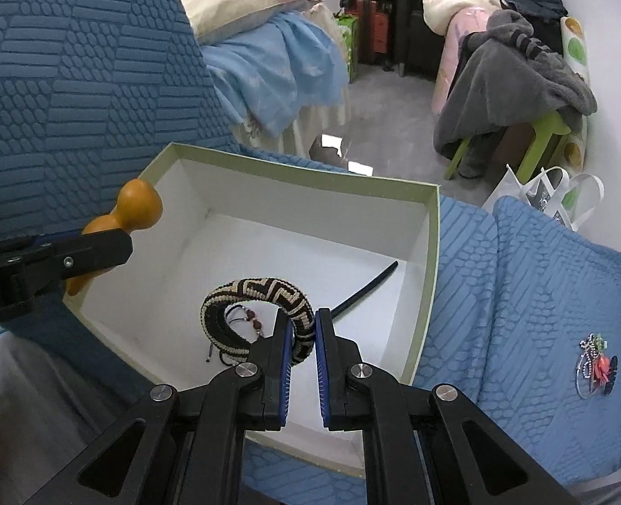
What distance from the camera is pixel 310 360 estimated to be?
0.224m

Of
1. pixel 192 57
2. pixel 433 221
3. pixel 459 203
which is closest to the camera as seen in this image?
pixel 433 221

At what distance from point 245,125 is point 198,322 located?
30.7 cm

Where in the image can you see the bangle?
(258, 292)

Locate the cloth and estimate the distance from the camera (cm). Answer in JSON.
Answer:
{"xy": [528, 305], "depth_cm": 22.4}

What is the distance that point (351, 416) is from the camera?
0.066 m

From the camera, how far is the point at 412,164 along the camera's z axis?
89.8cm

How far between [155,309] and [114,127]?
7.40 inches

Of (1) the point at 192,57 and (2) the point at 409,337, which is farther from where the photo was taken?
(1) the point at 192,57

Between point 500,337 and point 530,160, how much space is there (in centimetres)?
57.7

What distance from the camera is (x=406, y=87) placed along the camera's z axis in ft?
3.848

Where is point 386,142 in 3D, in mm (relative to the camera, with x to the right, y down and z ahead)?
(293, -416, 964)

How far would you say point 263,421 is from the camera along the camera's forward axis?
65mm

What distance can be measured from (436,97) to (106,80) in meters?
1.205

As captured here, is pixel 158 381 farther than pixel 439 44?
No

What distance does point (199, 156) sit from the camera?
0.224 meters

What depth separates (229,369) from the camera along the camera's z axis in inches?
3.04

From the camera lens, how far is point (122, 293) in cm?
21.2

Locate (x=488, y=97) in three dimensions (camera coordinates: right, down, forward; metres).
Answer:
(0.447, -0.376, 0.498)
